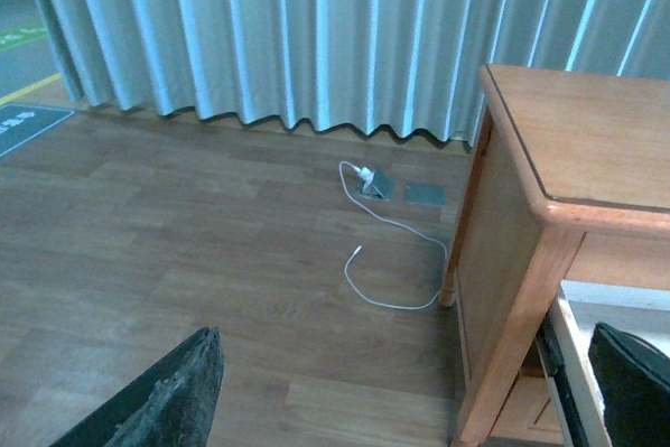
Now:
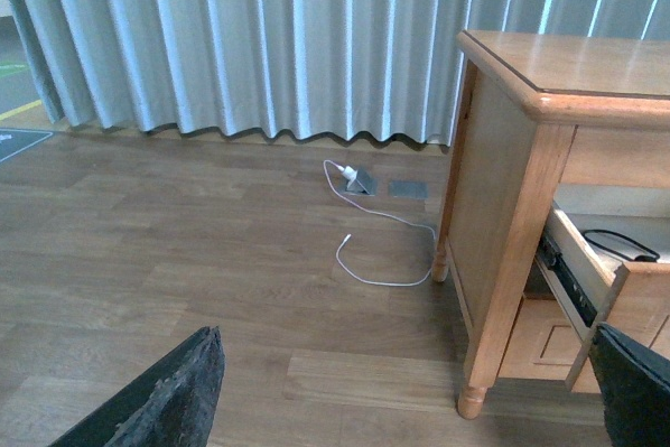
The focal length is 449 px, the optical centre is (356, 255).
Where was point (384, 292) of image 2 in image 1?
[389, 315]
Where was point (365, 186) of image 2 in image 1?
[381, 190]
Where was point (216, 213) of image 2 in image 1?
[229, 214]
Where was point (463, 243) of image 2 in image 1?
[469, 285]
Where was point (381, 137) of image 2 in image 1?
[402, 133]
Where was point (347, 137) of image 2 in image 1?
[367, 131]
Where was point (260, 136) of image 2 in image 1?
[279, 124]
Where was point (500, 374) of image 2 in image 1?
[492, 434]
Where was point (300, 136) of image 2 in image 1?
[319, 127]
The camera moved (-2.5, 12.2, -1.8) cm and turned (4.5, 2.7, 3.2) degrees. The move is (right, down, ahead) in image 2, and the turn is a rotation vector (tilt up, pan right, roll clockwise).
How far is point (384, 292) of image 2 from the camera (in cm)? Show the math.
In image 1: (389, 315)
Lens distortion: small
With the camera's turn undone = (389, 315) rotated by (-4.5, -2.7, -3.2) degrees = (372, 350)
Shift in y = 350 - 292 = 58 px
Pixels from centre = 350 - 255 = 95 px
Depth = (focal length * move down - pixels from centre * move ahead) / shift = (449 * 12.2 - 95 * (-1.8)) / 58 = (5477.8 - (-171)) / 58 = 5648.8 / 58 = 97.4 cm
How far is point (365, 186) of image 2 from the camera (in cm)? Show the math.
In image 1: (381, 190)
Lens distortion: small
With the camera's turn undone = (381, 190) rotated by (-4.5, -2.7, -3.2) degrees = (357, 225)
Shift in y = 225 - 186 = 39 px
Pixels from centre = 225 - 255 = -30 px
Depth = (focal length * move down - pixels from centre * move ahead) / shift = (449 * 12.2 - (-30) * (-1.8)) / 39 = (5477.8 - 54) / 39 = 5423.8 / 39 = 139.1 cm
